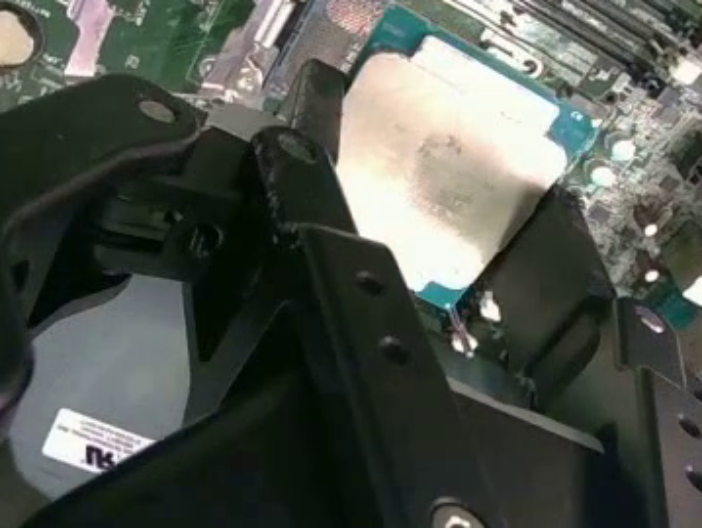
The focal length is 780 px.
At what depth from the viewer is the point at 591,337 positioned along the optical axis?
0.119 meters

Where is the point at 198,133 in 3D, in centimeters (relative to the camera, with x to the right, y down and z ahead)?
(-2.1, -1.8, 10.6)

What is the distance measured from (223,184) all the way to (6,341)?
0.161 ft

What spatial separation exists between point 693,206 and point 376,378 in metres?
0.257

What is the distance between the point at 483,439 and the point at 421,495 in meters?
0.023

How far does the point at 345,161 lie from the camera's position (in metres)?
0.139

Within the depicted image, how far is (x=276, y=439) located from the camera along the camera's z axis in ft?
0.241

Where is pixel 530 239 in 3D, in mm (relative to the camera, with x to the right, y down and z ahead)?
(34, -5, 146)

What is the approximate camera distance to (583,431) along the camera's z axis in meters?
0.106

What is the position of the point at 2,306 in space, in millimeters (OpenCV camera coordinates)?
(-29, 3, 67)

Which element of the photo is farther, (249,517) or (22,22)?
(22,22)

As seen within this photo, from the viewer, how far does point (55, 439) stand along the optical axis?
21.5 cm

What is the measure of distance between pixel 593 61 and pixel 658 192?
0.203 feet

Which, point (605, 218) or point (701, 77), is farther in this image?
point (605, 218)

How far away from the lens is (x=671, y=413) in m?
0.094

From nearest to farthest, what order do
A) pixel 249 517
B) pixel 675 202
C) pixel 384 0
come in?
pixel 249 517 → pixel 384 0 → pixel 675 202

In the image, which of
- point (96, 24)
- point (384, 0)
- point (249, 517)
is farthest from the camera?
point (384, 0)

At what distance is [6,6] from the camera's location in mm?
256

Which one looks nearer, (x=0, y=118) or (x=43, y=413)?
(x=0, y=118)

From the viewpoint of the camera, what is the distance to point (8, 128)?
0.285 ft

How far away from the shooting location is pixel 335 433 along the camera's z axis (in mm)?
72

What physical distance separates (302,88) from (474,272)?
0.051 m

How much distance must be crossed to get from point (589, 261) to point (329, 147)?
1.89 inches
